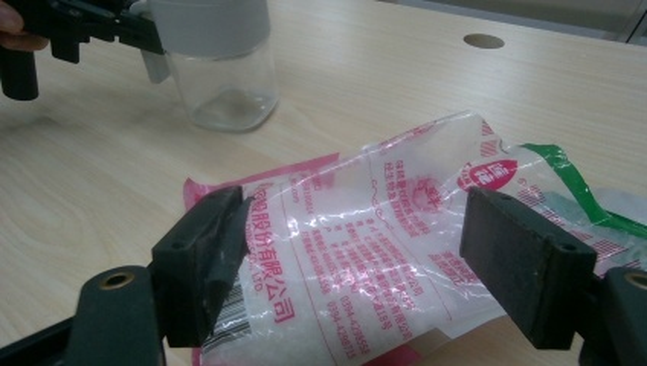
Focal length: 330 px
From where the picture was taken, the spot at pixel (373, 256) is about 14 centimetres away.
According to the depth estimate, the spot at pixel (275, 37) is 43 centimetres from the camera.
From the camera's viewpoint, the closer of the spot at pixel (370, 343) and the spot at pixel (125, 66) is the spot at pixel (370, 343).
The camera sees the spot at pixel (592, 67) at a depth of 36 centimetres.
